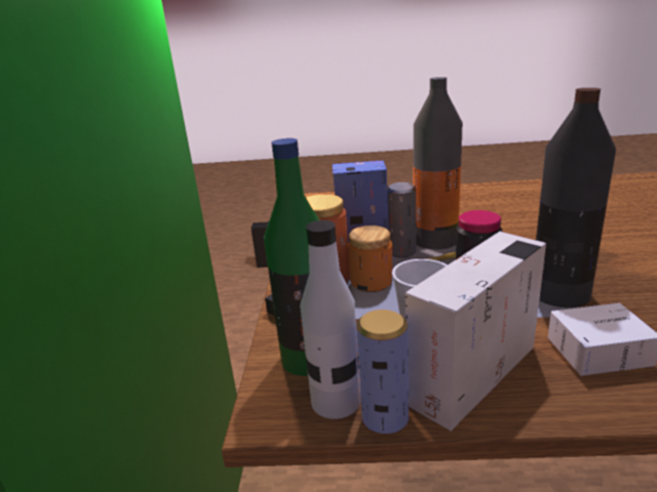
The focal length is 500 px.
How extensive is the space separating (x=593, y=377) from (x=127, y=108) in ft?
2.91

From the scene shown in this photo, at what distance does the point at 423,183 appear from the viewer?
0.92m

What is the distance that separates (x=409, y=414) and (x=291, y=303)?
18.9cm

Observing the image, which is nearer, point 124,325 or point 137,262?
point 124,325

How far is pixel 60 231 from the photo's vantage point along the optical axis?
0.71 meters

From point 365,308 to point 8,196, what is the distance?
0.51 metres

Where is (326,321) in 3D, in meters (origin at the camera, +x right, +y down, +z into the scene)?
(-0.002, 0.079, 0.527)

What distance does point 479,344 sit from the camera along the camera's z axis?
21.62 inches

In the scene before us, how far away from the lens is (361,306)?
79.9 centimetres

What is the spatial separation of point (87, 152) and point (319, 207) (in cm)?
37.9

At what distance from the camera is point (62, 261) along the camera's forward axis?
712 millimetres

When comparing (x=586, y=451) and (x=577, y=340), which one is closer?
(x=586, y=451)

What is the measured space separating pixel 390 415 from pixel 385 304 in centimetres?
27.5

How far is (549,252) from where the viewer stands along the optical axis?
2.410ft

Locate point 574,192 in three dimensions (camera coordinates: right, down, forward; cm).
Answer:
(33.3, -7.3, 68.1)

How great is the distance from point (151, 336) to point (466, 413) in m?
0.67

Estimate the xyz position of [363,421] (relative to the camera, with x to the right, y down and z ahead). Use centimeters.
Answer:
(4.0, 19.9, 56.6)

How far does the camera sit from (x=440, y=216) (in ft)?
3.07

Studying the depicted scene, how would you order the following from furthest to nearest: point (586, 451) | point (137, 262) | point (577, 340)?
point (137, 262), point (577, 340), point (586, 451)

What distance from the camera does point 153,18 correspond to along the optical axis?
43.40 inches

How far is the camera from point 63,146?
73.1cm

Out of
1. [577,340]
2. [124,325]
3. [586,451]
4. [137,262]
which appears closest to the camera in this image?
[586,451]

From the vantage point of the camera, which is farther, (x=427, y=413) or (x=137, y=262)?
(x=137, y=262)
